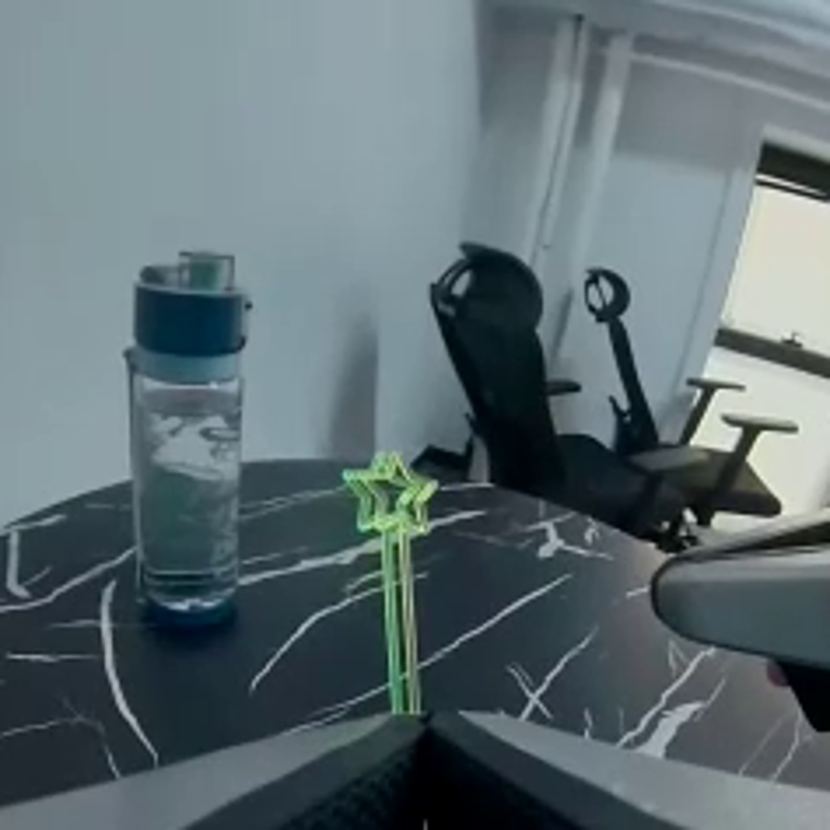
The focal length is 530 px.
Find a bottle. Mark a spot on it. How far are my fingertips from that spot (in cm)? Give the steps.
Where the fingertips would meet: pixel (460, 696), depth ~ 11.0 cm
Bottle: pixel (187, 362), depth ~ 28.9 cm
Ahead = object depth - fingertip depth = 28.9 - 11.0 = 17.9 cm
Right of the fingertips ~ -14.4 cm
Down from the fingertips ~ -10.5 cm
Distance = sqrt(ahead**2 + right**2 + down**2) = sqrt(17.9**2 + (-14.4)**2 + (-10.5)**2) = 25.3 cm
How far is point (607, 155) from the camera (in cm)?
178.5
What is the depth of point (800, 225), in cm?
199.6
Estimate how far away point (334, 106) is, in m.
0.947
